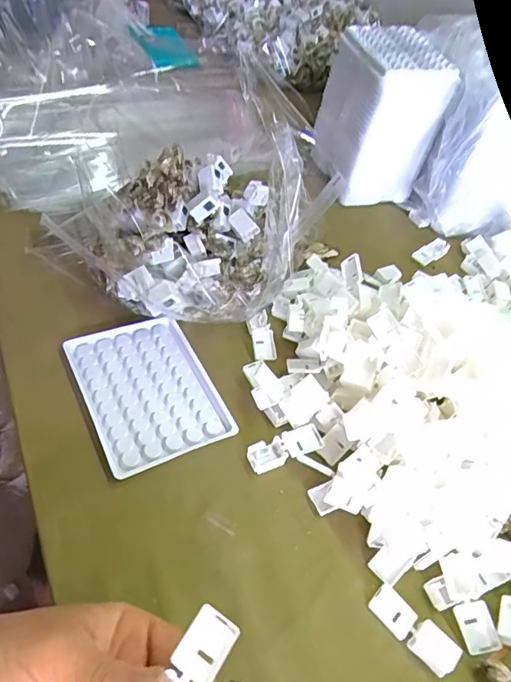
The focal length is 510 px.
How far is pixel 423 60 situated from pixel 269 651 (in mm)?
560

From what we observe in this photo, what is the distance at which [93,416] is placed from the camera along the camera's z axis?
36.7 centimetres

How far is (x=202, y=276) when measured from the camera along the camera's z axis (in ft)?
1.392

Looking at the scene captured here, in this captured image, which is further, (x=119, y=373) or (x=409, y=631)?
(x=119, y=373)

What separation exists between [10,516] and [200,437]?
89.9 cm

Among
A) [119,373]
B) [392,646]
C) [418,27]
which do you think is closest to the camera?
[392,646]

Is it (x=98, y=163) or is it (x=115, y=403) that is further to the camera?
(x=98, y=163)

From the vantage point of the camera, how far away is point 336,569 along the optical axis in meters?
0.326

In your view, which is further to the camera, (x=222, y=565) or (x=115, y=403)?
(x=115, y=403)

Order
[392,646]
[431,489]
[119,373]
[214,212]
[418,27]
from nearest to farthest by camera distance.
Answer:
[392,646]
[431,489]
[119,373]
[214,212]
[418,27]

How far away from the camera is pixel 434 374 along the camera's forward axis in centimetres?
36.1

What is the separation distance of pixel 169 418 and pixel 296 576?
0.140 m

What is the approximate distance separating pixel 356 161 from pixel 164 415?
0.379 meters

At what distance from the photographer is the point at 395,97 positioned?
530 mm

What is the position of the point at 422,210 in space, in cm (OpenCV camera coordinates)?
(20.5, -16.0, 62.0)

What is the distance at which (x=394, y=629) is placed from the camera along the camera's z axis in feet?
1.000

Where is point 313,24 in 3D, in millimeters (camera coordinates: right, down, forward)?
(88, -480, 766)

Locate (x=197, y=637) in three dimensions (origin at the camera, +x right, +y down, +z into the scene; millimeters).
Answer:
(-25, 130, 221)

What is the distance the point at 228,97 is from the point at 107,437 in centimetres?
48.5

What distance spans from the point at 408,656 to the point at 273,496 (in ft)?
0.402

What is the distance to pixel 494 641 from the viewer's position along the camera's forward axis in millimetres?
304

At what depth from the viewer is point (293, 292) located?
46.8 centimetres

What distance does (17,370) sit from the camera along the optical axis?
15.23 inches
